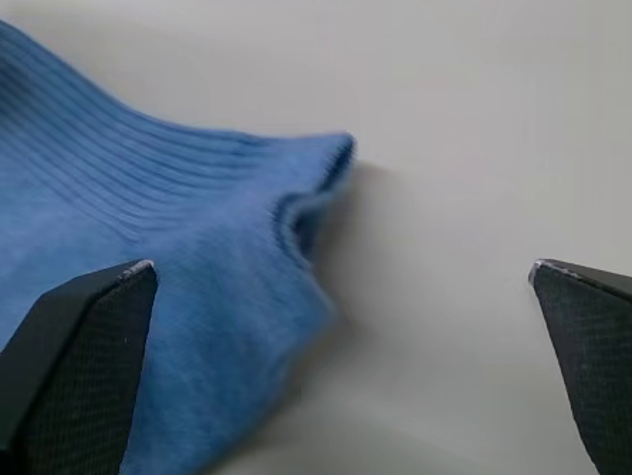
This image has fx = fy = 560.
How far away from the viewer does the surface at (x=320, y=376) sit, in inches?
4.1 in
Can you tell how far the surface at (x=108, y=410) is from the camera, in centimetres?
7.6 cm
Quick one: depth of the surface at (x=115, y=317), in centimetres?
8.0 cm
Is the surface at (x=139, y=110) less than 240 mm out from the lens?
yes
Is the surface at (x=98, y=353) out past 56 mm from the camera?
yes
